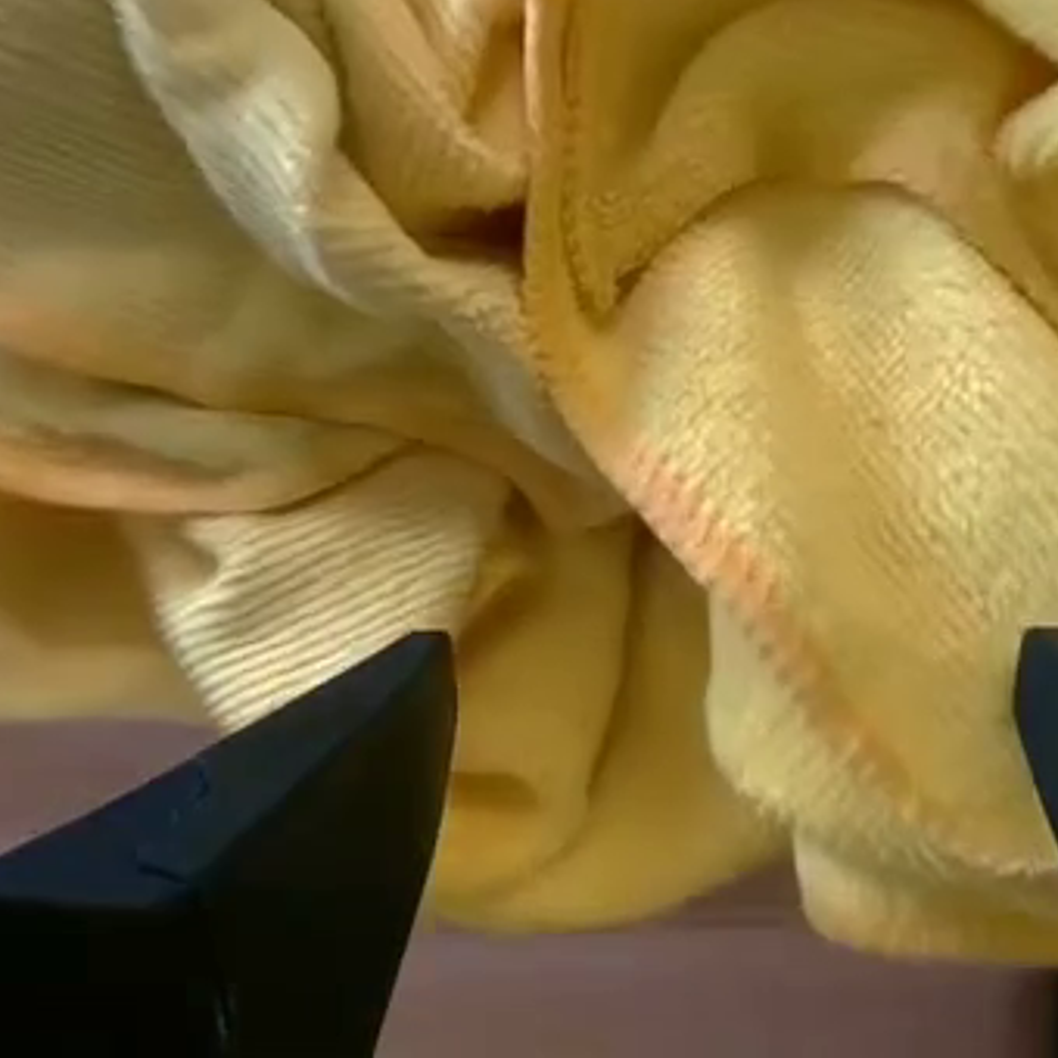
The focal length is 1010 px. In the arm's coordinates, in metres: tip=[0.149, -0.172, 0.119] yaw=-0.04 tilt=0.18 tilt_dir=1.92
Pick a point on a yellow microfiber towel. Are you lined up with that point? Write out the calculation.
Yellow microfiber towel: at (720, 322)
Going straight down, the gripper lands at: (747, 654)
Gap right in the picture ≈ -0.003 m
Gap up in the picture ≈ 0.037 m
Picture right, in the arm's axes = (cos(yaw), sin(yaw)) = (cos(-0.04), sin(-0.04)) = (0.999, -0.040)
Picture up, in the arm's axes = (-sin(yaw), cos(yaw)) = (0.040, 0.999)
Move = gap right * picture right + gap up * picture up = -0.003 * (0.999, -0.040) + 0.037 * (0.040, 0.999) = (-0.002, 0.037) m
Goal = tip + move = (0.149, -0.172) + (-0.002, 0.037) = (0.147, -0.135) m
Length of the move = sqrt((-0.002)^2 + 0.037^2) = 0.037 m
Lined up (within 0.02 m)? 0.037 >= 0.02, so no
